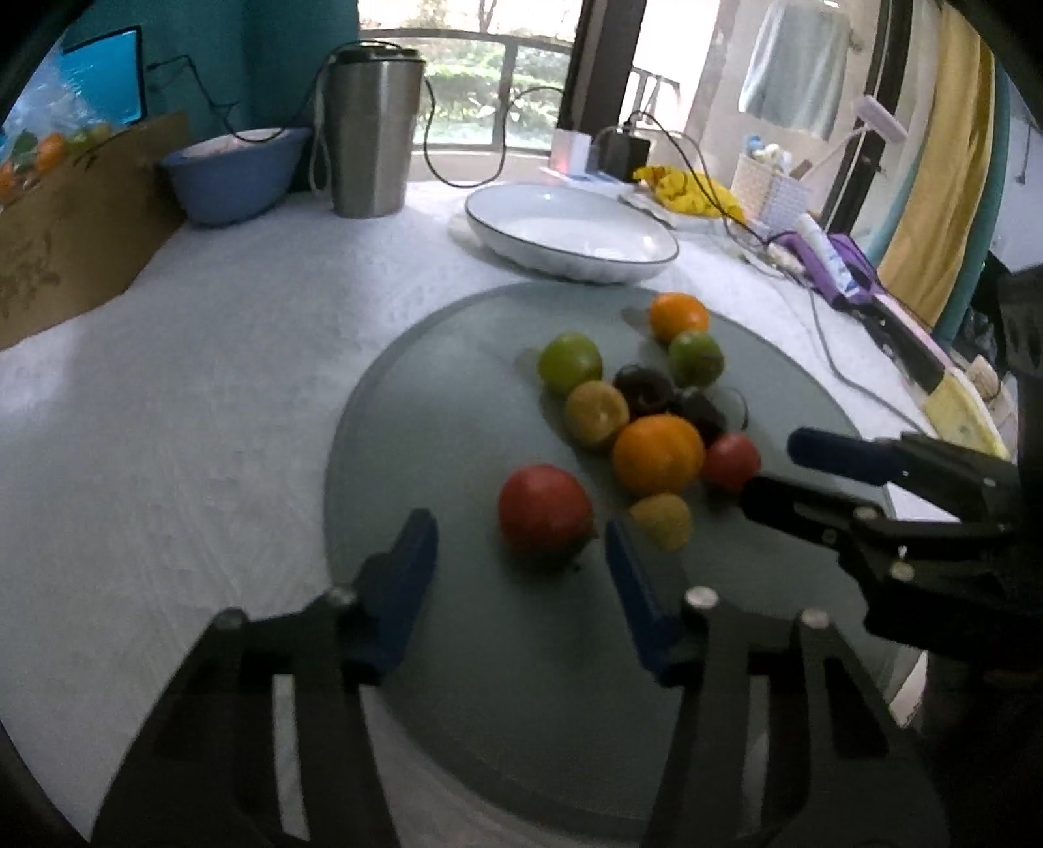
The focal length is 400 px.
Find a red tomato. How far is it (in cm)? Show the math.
Pixel: (544, 509)
Endpoints: (498, 517), (594, 517)
Apparent size = 594 - 498 = 96 px
Real size ≈ 2.9 cm
Distance from the camera = focal length * real size / apparent size = 400 * 2.9 / 96 = 12.1 cm
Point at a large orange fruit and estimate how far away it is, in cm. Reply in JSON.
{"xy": [656, 455], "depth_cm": 13.2}
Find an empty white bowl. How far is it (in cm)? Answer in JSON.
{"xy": [573, 232], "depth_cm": 32.2}
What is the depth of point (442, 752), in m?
0.08
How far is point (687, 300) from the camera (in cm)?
21.0
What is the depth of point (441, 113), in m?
1.40
